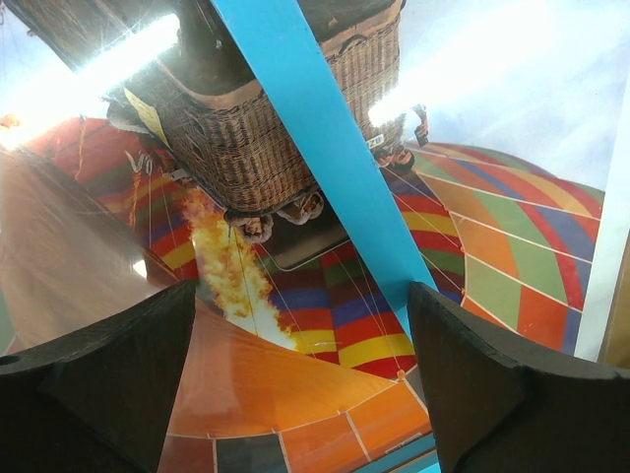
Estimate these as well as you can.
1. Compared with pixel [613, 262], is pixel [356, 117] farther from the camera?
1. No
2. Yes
1.
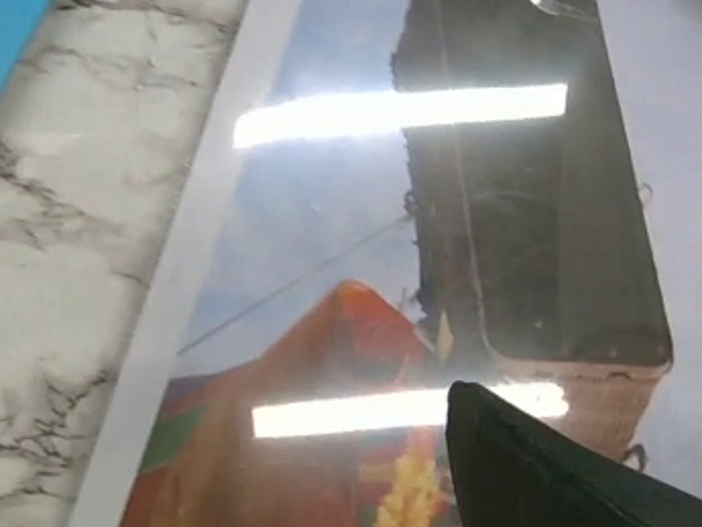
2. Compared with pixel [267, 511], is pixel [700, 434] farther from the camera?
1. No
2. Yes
2.
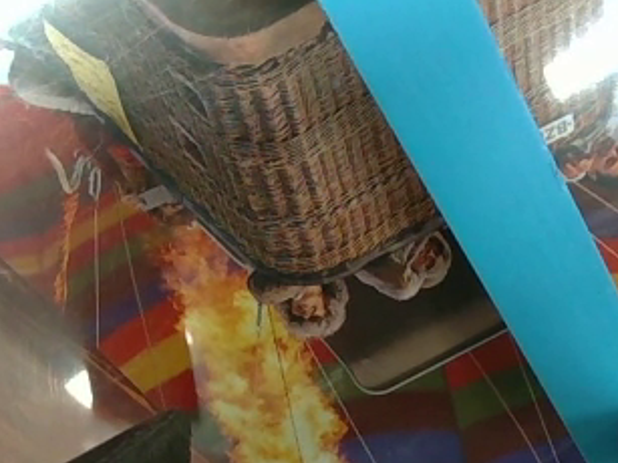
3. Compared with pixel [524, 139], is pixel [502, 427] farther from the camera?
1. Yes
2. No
1.
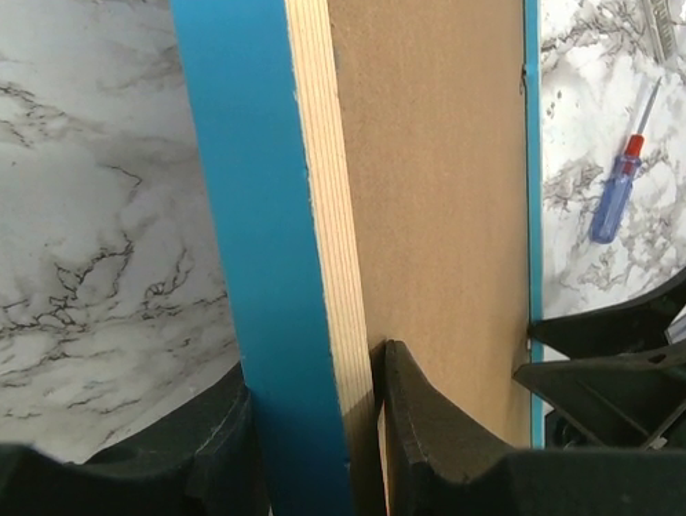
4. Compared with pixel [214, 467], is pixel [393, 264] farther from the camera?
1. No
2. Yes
2.
